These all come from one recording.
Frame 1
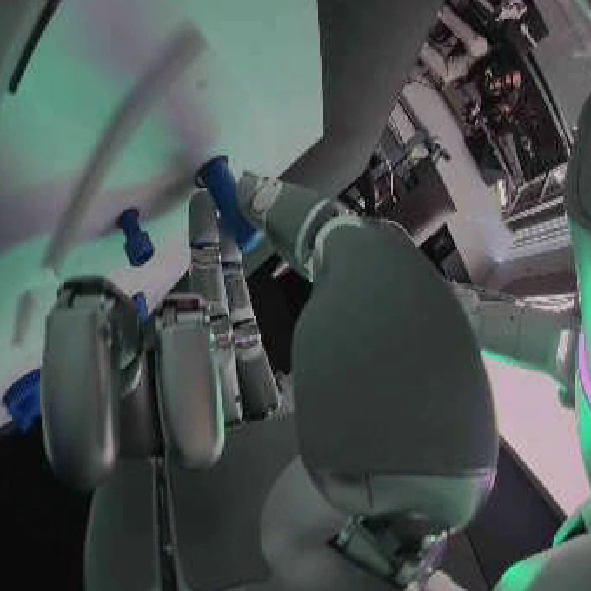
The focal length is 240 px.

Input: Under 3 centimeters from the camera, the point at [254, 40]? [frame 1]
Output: no
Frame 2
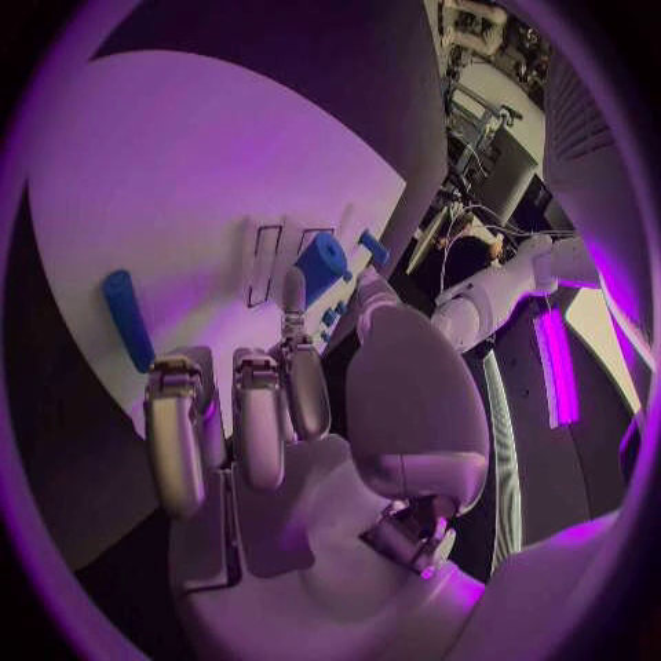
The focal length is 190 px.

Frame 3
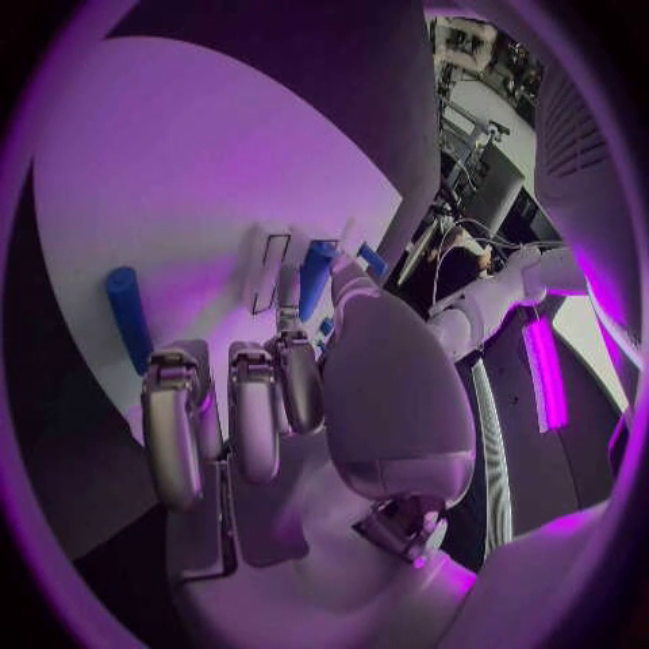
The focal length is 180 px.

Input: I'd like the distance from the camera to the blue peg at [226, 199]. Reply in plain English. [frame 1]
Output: 11.2 centimeters, roughly.
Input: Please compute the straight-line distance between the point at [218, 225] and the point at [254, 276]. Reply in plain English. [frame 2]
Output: The distance is about 3.9 centimeters.
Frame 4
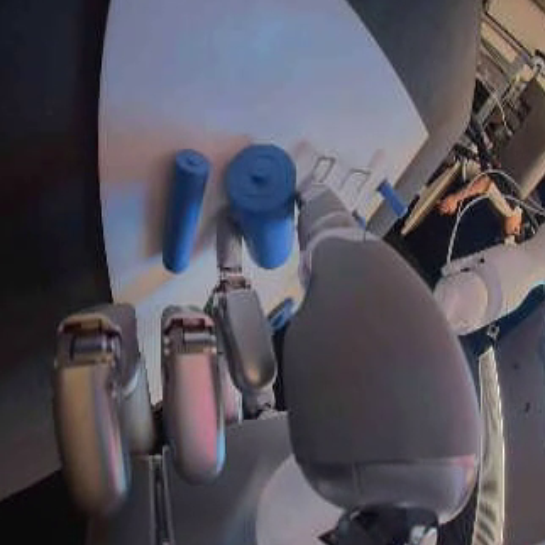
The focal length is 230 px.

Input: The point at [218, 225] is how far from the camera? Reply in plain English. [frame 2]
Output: Somewhere near 8.9 centimeters.
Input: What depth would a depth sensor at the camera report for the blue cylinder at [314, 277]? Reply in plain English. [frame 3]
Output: Around 14.4 centimeters.
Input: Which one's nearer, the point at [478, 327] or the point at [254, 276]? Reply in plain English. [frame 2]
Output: I'd say the point at [254, 276].
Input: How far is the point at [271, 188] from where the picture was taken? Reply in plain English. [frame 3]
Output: The camera is 9.6 centimeters from the point at [271, 188].
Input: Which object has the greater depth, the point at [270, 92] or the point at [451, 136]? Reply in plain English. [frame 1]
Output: The point at [451, 136] is the farther one.
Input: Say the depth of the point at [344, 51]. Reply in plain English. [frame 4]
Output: Roughly 9.8 centimeters.
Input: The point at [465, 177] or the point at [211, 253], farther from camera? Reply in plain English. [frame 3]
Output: The point at [465, 177], by depth.
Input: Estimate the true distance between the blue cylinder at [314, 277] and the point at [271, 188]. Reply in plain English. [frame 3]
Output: I'd say 6.5 centimeters.
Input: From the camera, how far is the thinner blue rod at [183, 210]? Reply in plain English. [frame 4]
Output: Approximately 8.5 centimeters.
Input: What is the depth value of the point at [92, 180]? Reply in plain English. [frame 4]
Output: 6.6 centimeters.
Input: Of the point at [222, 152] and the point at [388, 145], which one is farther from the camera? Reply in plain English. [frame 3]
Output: I'd go with the point at [388, 145].
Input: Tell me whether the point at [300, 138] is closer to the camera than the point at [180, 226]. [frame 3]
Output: no
